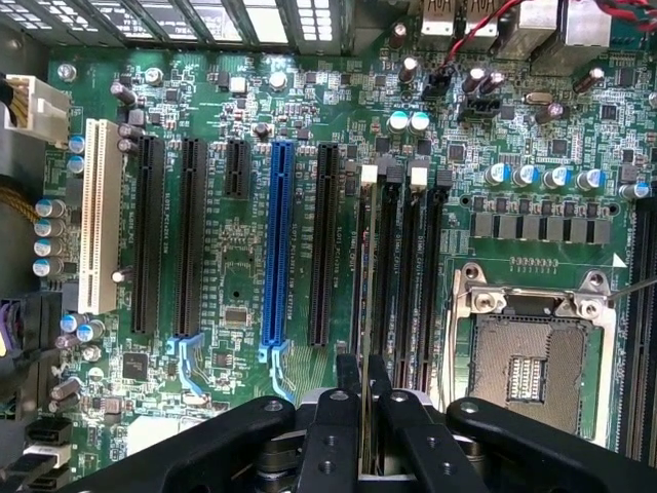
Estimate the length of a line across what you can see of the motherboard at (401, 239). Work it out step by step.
Physical size ≈ 27.0 cm
Edges: (49, 258), (633, 227)
Size in pixels = √((633 - 49)² + (258 - 227)²) = 585 px
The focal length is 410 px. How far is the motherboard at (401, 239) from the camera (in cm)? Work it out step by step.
Distance from the camera = focal length × physical size / size in pixels = 410 × 27.0 / 585 = 18.9 cm
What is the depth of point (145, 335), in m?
0.192
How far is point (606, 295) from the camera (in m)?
0.180
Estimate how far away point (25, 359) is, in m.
0.147
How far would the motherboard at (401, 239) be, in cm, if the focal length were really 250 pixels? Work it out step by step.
Distance from the camera = focal length × physical size / size in pixels = 250 × 27.0 / 585 = 11.5 cm
